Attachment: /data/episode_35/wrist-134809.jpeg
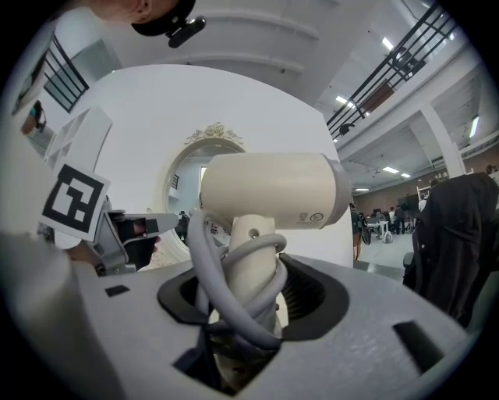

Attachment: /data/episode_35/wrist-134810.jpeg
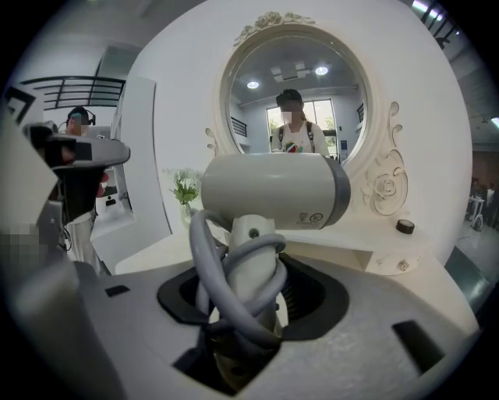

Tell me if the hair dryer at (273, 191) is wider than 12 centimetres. No.
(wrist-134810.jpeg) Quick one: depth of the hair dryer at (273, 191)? 9.2 centimetres.
